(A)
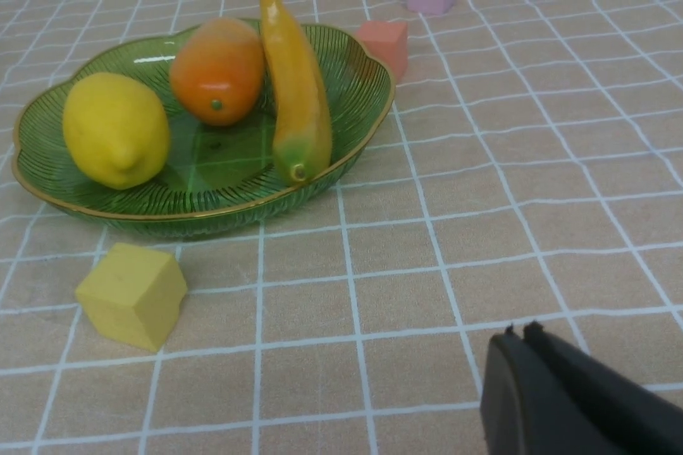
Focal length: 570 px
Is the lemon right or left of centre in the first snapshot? Left.
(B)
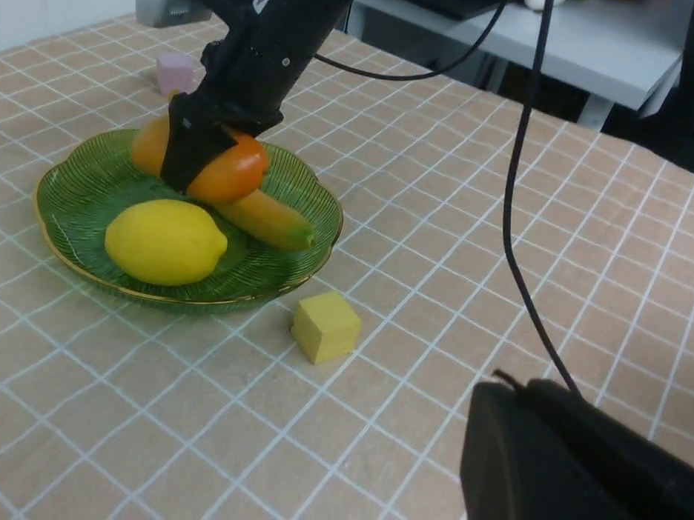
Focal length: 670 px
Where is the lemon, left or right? Left.
